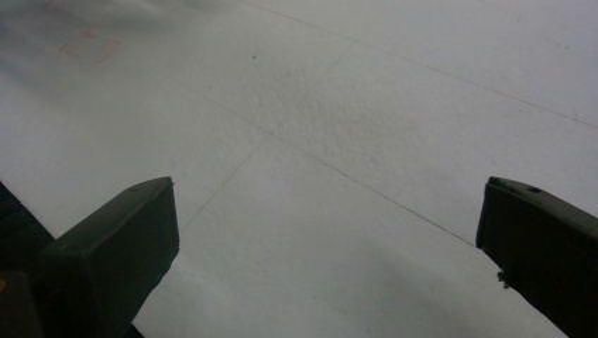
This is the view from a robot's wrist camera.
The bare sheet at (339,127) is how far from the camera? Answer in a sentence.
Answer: It's roughly 17.6 centimeters from the lens.
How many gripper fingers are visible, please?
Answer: Two fingers.
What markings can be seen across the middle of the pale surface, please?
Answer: Thin, dark straight lines cross the pale surface.
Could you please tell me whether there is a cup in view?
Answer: No, there isn't.
